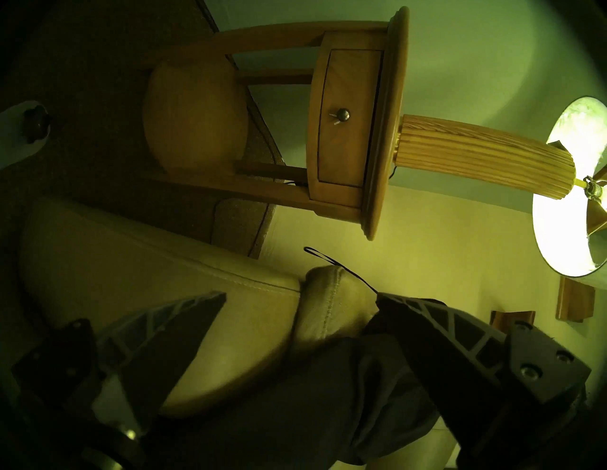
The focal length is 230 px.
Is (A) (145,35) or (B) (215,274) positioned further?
(A) (145,35)

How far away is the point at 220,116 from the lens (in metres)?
0.672

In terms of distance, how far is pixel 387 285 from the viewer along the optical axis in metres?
1.205

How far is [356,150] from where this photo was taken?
334mm

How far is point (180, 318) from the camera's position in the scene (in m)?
0.077

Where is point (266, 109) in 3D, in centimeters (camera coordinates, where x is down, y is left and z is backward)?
(-57.3, 16.3, -102.0)

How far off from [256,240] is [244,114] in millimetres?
709

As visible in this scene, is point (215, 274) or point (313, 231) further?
point (313, 231)

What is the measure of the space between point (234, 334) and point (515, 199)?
1.541 metres

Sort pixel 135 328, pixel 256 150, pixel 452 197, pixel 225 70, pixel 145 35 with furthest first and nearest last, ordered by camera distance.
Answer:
pixel 452 197, pixel 256 150, pixel 225 70, pixel 145 35, pixel 135 328

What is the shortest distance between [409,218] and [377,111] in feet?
3.686

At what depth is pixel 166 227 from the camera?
2.350ft

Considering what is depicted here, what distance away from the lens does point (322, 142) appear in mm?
346

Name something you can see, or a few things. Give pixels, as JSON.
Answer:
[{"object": "hanging jacket", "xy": [361, 394]}]

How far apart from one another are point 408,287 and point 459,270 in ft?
0.944

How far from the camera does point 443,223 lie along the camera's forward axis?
4.067 ft

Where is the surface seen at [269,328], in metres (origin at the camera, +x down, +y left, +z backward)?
(0.083, 0.028, -0.198)

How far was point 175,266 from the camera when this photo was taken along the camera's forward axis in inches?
7.47
